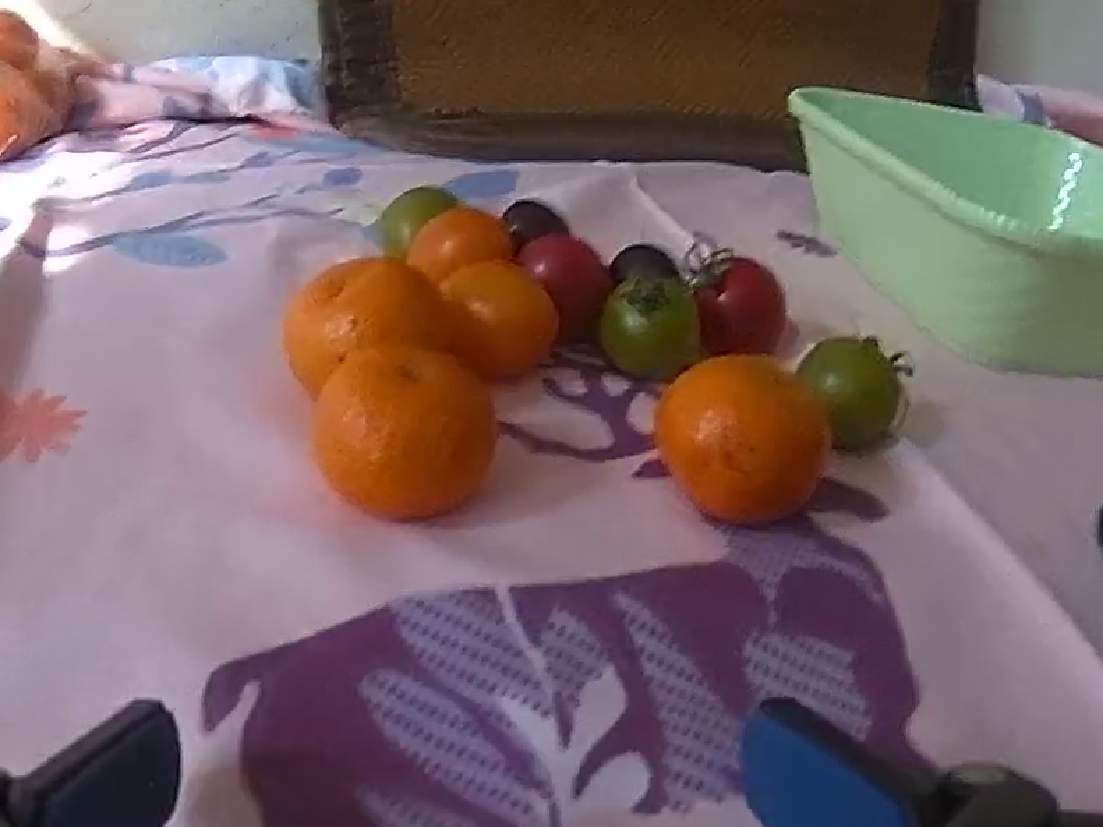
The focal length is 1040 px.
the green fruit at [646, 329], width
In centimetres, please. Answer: 3
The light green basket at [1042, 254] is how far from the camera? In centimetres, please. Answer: 27
